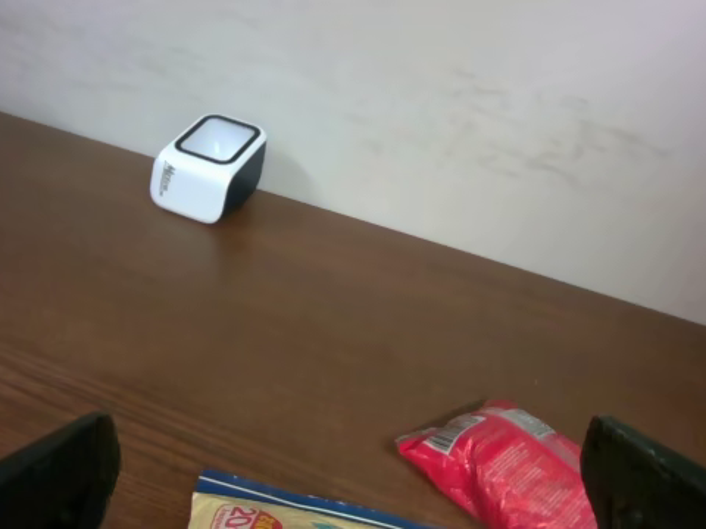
the surface at <418, 190> vs the surface at <315, 488> nearer	the surface at <315, 488>
farther object (the surface at <9, 202> | the surface at <53, 379>)	the surface at <9, 202>
spatial distance the surface at <405, 310> to the surface at <315, 488>	22.2 cm
farther from viewpoint the surface at <34, 315> vs the surface at <405, 310>	the surface at <405, 310>
